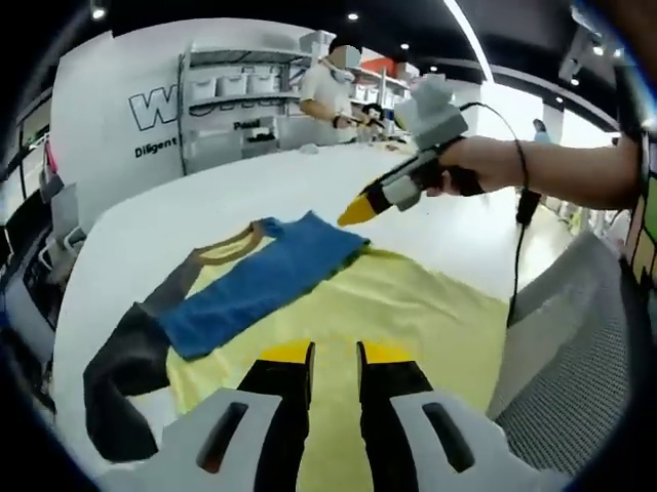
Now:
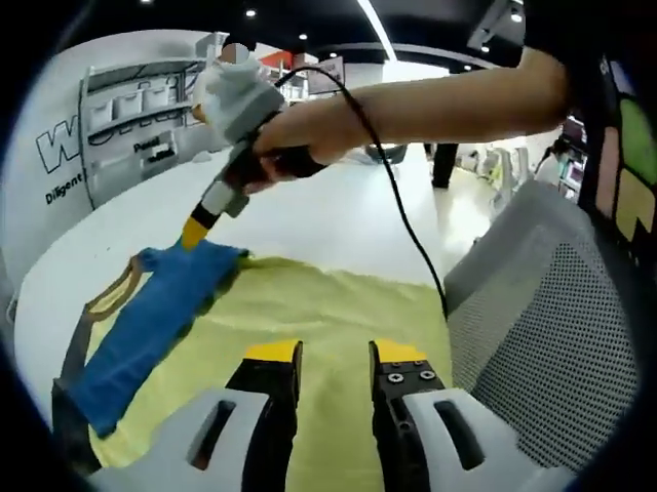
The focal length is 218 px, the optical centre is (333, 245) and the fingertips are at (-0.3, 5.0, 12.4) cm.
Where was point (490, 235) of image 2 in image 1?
[551, 269]
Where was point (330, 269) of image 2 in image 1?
[431, 269]
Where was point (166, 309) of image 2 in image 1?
[290, 269]
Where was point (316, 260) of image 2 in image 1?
[421, 260]
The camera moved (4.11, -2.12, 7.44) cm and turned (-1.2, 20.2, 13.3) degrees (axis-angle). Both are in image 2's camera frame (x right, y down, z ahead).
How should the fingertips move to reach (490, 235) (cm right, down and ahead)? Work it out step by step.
Same point in image 1: (551, 269)
Lens distortion: too large to triangulate
Depth by eye ≈ 20.3 cm
Right of the camera ≈ 18.0 cm
Down from the camera ≈ -1.2 cm
Offset = (right, down, depth) − fingertips = (18.0, -1.2, 20.3) − (-0.3, 5.0, 12.4) = (18.3, -6.2, 7.9) cm
Between the fingers? no
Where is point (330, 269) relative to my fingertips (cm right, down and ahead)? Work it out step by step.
Same point in image 1: (431, 269)
Lens distortion: too large to triangulate
Depth by eye ≈ 26.4 cm
Right of the camera = (x − centre x) × depth ÷ focal length = (330 − 333) × 26.4 ÷ 218 = -0.4 cm
Down from the camera = (y − centre y) × depth ÷ focal length = (269 − 245) × 26.4 ÷ 218 = 2.9 cm
Offset = (right, down, depth) − fingertips = (-0.4, 2.9, 26.4) − (-0.3, 5.0, 12.4) = (-0.1, -2.1, 14.0) cm
Between the fingers? no
